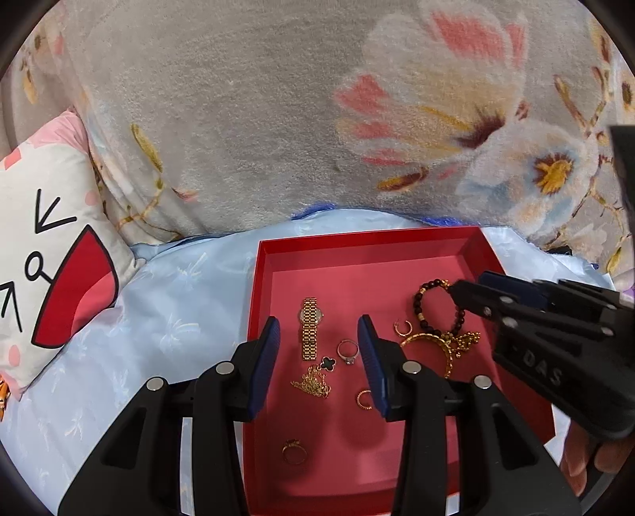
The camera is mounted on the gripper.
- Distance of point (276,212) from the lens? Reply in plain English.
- Point (276,212) sits about 11.7 in away.
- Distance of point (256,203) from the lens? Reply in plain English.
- Point (256,203) sits about 11.2 in away.
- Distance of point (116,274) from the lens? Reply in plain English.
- Point (116,274) sits about 10.1 in away.
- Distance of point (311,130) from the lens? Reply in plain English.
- Point (311,130) sits about 8.1 in away.
